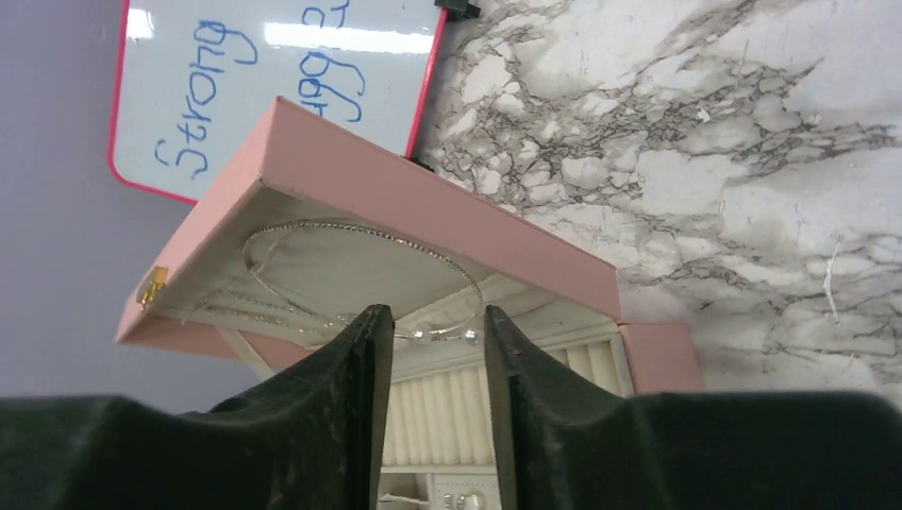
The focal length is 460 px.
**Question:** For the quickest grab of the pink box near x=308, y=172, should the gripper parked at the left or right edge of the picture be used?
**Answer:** left

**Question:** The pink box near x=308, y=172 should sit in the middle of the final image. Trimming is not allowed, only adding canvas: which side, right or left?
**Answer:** left

